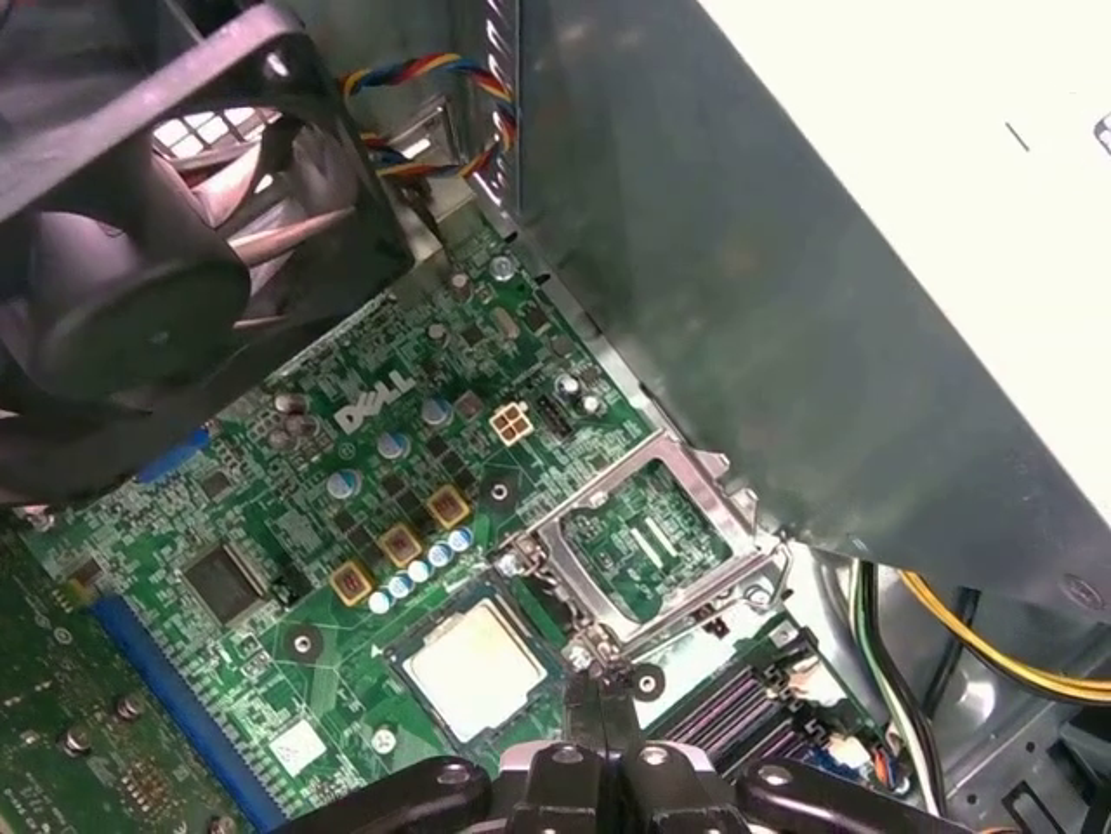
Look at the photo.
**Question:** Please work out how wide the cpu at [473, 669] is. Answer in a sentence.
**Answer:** From the image, the width of the cpu at [473, 669] is estimated at 0.033 m.

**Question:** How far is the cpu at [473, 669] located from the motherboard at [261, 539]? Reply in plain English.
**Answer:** Straight-line distance, the cpu at [473, 669] to the motherboard at [261, 539]: 0.076 m.

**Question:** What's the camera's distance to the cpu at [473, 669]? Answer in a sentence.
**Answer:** The cpu at [473, 669] sits 0.205 m from the camera.

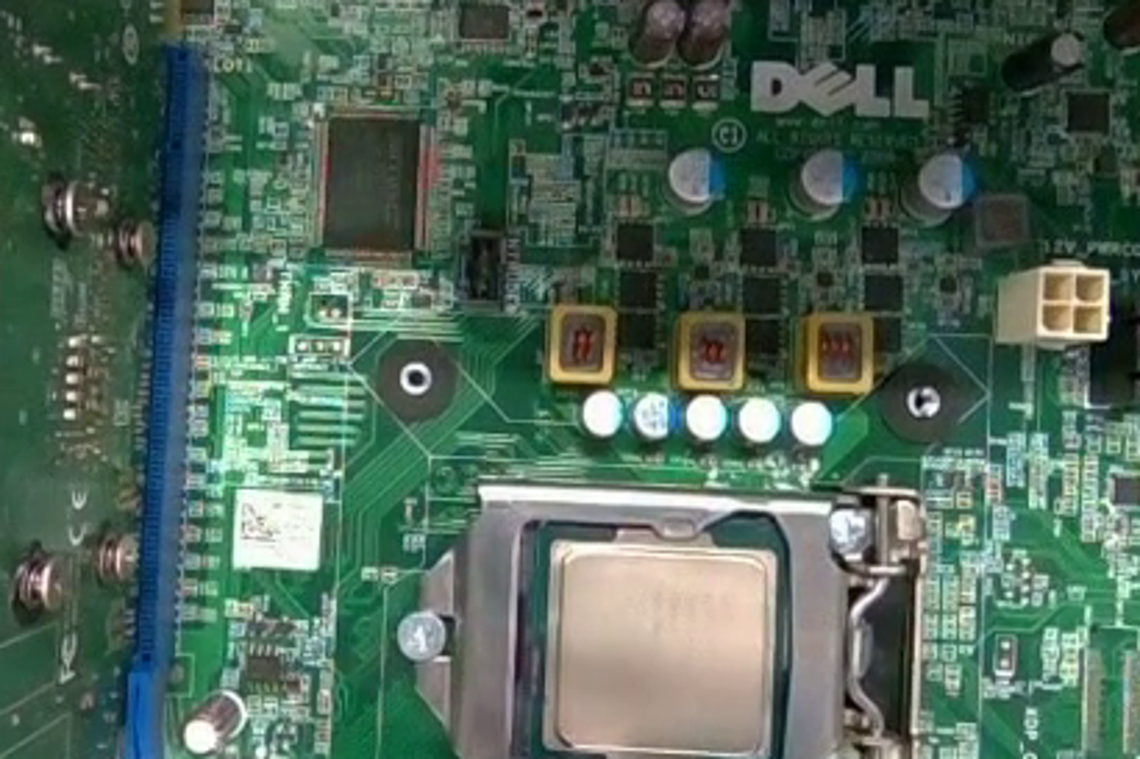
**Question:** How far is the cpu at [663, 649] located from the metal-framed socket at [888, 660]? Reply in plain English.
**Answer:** Straight-line distance, the cpu at [663, 649] to the metal-framed socket at [888, 660]: 0.034 m.

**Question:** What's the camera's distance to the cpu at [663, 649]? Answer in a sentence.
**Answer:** The cpu at [663, 649] sits 0.157 m from the camera.

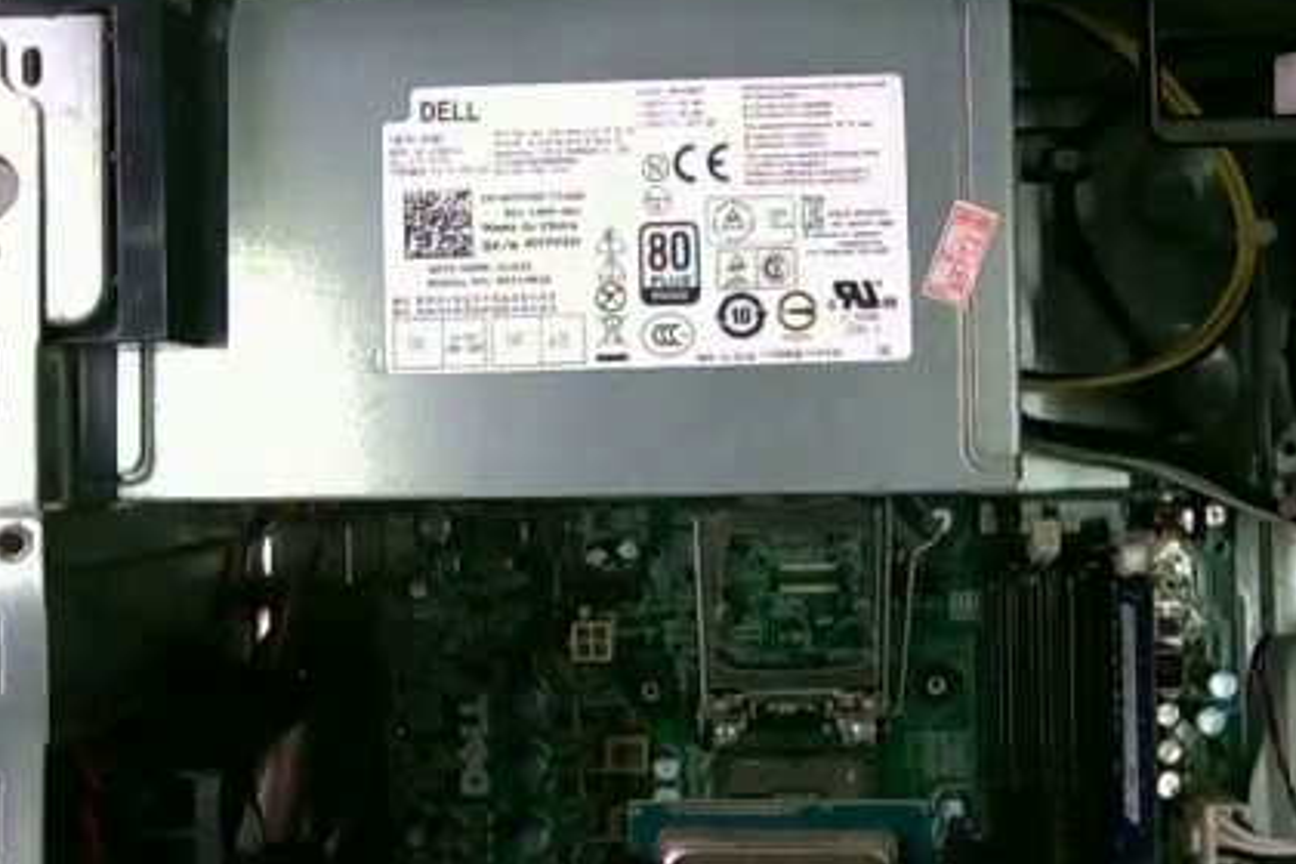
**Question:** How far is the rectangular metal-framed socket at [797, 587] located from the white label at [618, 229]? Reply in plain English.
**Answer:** Straight-line distance, the rectangular metal-framed socket at [797, 587] to the white label at [618, 229]: 0.162 m.

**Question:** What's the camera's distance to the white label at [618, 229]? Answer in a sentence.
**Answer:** The white label at [618, 229] sits 0.181 m from the camera.

